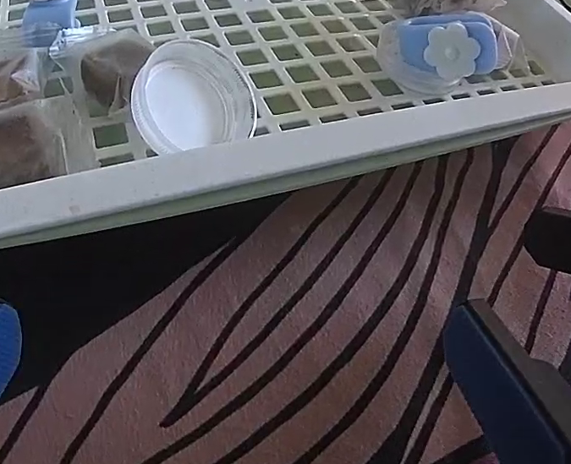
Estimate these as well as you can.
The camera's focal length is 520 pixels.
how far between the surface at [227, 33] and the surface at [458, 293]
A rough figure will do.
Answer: They're about 14 cm apart.
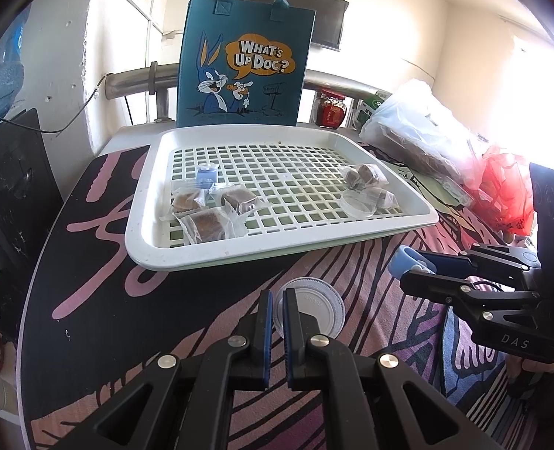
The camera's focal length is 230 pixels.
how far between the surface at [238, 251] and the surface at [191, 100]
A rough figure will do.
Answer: They're about 38 cm apart.
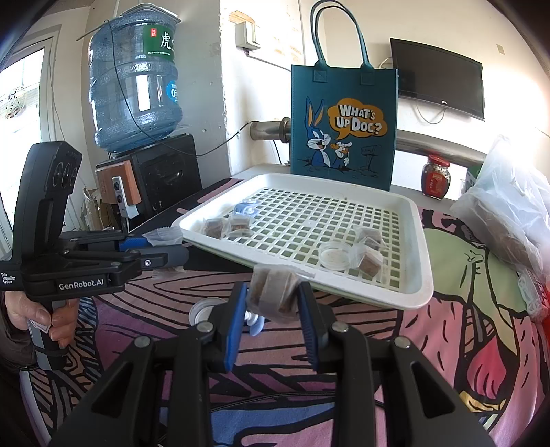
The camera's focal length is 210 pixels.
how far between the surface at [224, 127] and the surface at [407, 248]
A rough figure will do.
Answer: They're about 52 cm apart.
